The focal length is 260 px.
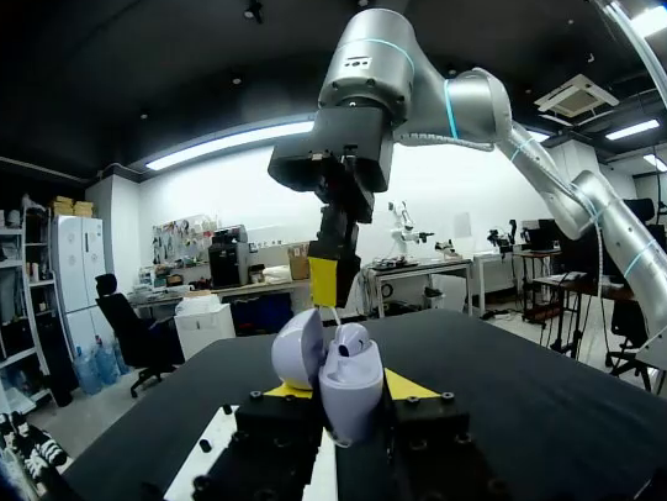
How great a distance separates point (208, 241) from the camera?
10.010 ft

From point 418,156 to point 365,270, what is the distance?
1.799 meters

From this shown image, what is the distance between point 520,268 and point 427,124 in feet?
12.108

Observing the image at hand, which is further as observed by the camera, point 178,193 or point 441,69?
point 178,193

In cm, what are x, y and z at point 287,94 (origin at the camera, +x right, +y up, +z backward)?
(-60.5, 196.6, -282.1)

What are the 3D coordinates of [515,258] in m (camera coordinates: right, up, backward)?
(2.572, -0.061, -3.038)

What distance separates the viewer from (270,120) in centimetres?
271.8

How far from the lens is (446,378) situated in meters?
0.309

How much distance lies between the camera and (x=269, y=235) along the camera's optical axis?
3.093m

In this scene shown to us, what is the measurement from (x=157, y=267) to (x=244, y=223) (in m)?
1.461

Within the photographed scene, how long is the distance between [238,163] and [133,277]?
2160mm

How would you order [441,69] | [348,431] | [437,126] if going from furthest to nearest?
[441,69], [437,126], [348,431]

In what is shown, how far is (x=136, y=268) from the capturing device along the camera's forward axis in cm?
295.0

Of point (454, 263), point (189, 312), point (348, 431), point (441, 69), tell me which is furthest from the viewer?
point (441, 69)

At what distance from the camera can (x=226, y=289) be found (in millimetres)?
2528

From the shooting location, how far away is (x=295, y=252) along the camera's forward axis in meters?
2.470

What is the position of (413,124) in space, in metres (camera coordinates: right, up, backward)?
(0.094, 0.156, -0.281)

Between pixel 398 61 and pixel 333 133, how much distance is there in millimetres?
118

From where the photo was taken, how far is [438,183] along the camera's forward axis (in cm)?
314.8

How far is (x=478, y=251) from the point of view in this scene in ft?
9.857

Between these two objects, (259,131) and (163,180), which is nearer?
(259,131)

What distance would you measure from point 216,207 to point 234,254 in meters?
0.955

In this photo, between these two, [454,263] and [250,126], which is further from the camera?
[250,126]
